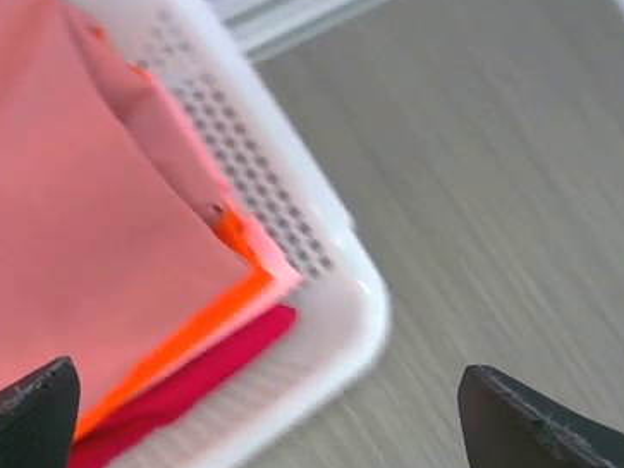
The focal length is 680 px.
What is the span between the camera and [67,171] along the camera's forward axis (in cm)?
29.0

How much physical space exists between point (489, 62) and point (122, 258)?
1.160 ft

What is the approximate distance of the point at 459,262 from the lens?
1.560ft

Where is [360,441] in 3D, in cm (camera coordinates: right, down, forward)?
(3.0, 13.1, 41.9)

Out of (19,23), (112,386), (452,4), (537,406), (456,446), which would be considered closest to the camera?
(537,406)

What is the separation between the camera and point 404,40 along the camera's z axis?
0.51m

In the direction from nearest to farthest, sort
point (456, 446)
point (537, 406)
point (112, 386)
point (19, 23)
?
point (537, 406) → point (112, 386) → point (19, 23) → point (456, 446)

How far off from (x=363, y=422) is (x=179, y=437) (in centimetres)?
14.3

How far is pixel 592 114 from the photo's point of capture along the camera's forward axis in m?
0.55

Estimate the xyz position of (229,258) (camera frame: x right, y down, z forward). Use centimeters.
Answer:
(-3.5, 1.1, 28.2)

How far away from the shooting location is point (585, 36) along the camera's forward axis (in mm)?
569

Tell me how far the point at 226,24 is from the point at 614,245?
329 mm

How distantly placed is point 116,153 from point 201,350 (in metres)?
0.10

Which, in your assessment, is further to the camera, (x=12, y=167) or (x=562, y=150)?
(x=562, y=150)

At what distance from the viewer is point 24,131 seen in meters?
0.29

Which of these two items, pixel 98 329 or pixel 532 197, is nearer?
pixel 98 329

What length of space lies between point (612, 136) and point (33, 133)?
1.448ft

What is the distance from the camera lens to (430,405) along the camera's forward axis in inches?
17.31

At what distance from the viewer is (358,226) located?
0.46 metres

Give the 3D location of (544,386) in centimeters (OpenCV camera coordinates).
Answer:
(16.2, 10.7, 46.8)

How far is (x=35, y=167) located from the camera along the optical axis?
29.2 centimetres

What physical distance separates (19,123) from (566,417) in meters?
0.26

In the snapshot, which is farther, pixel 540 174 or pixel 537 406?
pixel 540 174
